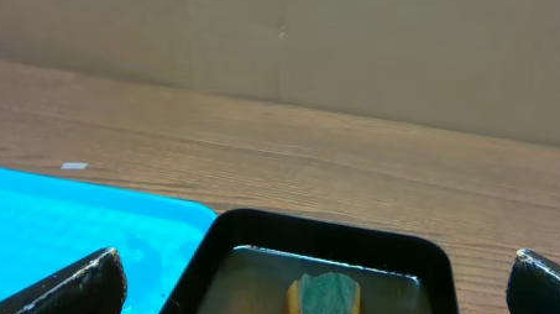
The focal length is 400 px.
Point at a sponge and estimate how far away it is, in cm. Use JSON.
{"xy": [324, 297], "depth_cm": 27.3}
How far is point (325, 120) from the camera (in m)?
0.612
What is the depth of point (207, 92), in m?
0.676
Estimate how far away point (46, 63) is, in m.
0.736
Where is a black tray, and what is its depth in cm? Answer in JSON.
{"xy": [362, 252], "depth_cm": 33.3}
